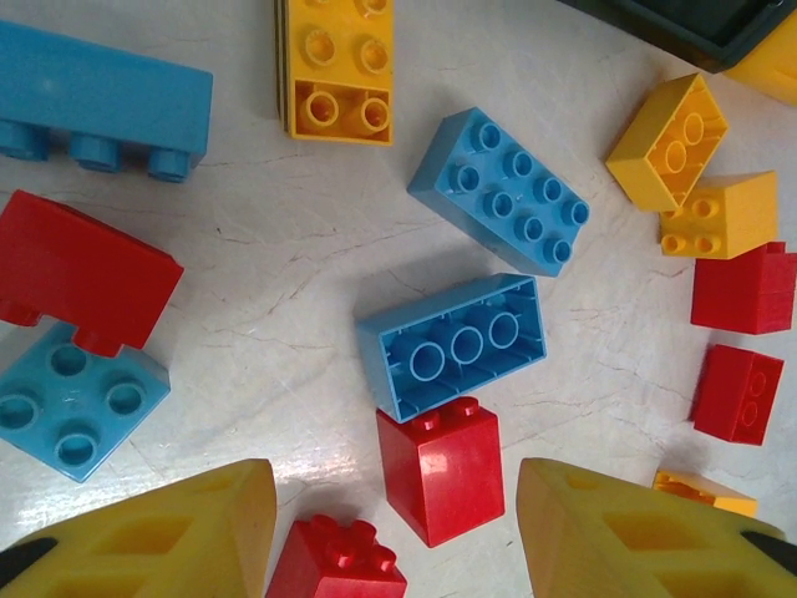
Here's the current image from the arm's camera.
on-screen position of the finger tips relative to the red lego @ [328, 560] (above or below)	above
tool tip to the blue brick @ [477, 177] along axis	9.2 centimetres
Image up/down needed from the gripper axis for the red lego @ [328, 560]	down
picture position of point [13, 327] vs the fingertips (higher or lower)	higher
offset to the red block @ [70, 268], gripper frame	6.2 centimetres left, then 3.7 centimetres up, then 1.8 centimetres forward
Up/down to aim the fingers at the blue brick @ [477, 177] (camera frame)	up
